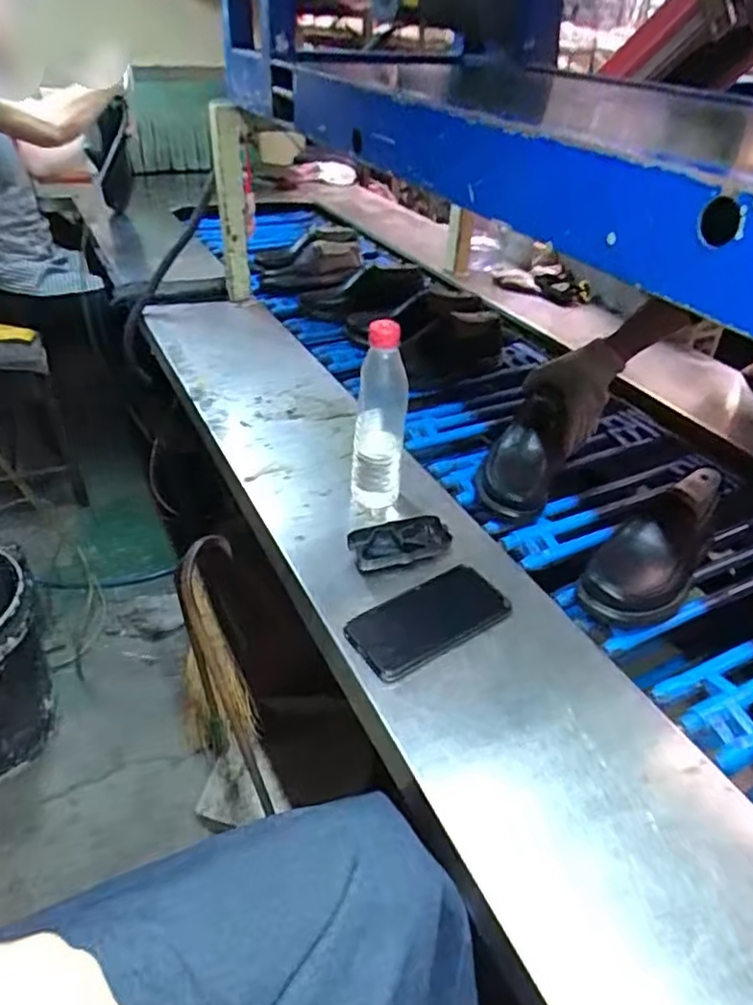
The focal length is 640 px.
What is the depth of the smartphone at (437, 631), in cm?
64.6
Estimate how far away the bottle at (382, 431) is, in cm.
73.6
